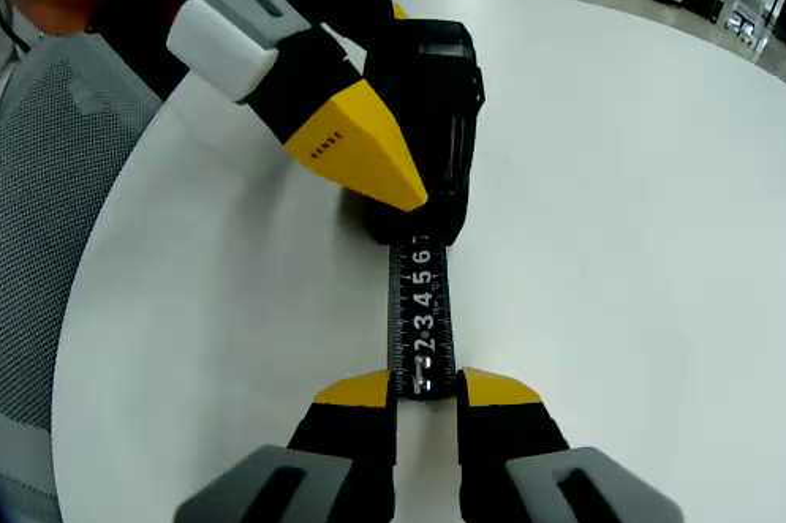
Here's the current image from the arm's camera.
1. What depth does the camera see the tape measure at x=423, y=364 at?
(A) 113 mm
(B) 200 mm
A
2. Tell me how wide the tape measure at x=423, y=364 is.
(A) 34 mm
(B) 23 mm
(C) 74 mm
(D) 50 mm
B
